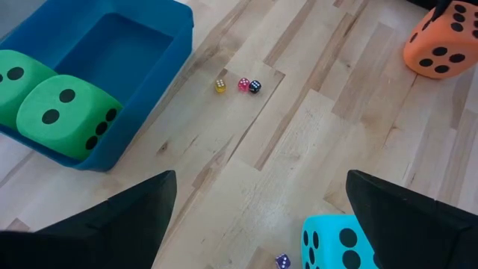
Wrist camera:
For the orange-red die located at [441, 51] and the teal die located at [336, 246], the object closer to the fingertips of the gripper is the teal die.
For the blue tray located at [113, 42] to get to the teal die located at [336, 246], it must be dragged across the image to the right.
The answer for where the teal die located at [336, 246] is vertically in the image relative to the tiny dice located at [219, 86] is down.
